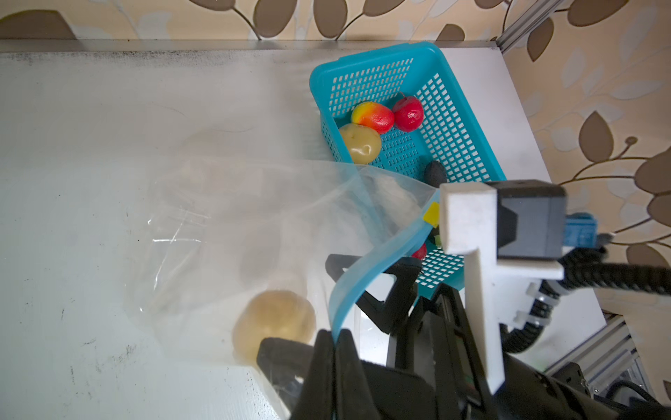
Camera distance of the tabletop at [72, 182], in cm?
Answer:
approximately 31.2 cm
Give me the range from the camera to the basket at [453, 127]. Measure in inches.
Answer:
approximately 16.8 in
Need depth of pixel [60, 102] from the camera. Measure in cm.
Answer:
approximately 32.7 cm
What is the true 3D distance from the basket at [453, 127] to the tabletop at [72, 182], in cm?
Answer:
approximately 59.1 cm
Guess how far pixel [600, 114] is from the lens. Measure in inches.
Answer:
approximately 21.2 in
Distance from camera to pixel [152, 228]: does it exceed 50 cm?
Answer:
no
